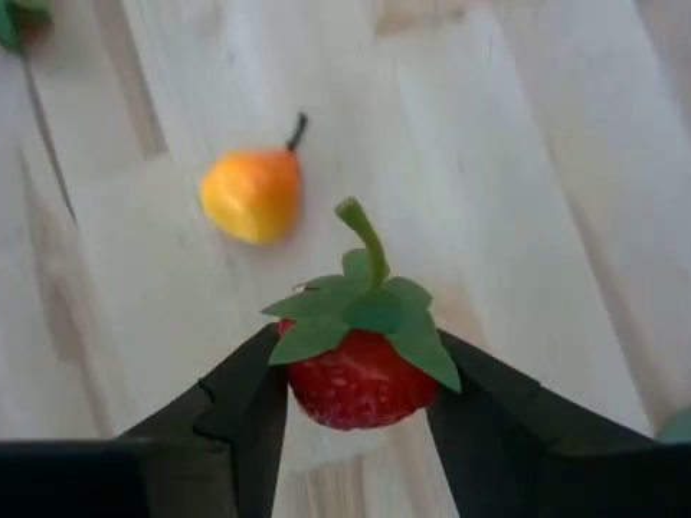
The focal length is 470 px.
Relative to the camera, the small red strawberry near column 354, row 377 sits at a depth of 87 mm.
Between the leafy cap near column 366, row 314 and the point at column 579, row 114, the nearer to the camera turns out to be the leafy cap near column 366, row 314.
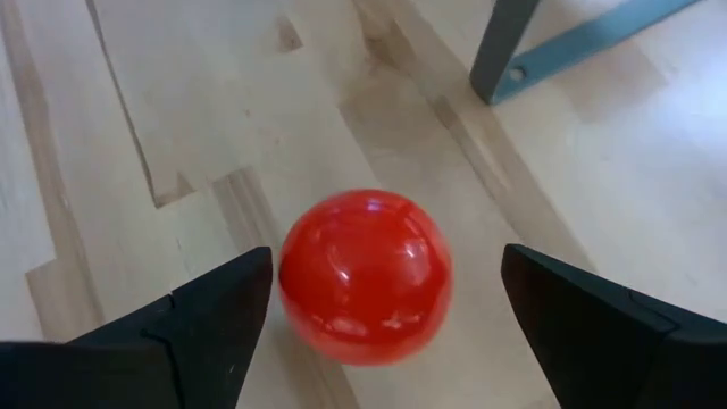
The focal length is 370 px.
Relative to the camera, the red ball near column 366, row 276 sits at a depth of 99 mm.
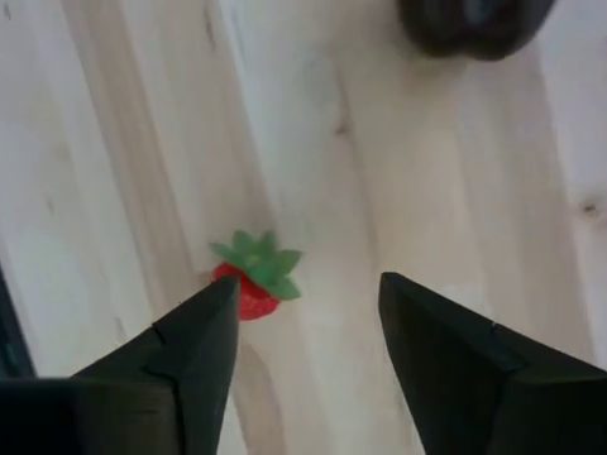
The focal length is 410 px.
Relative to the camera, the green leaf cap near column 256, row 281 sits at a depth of 196 mm.
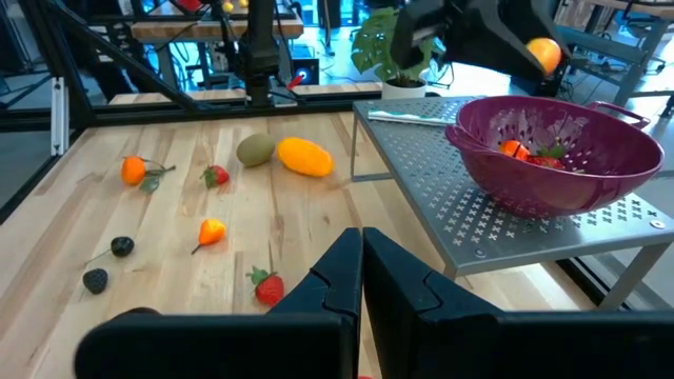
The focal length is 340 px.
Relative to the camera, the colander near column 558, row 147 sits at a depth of 327 mm.
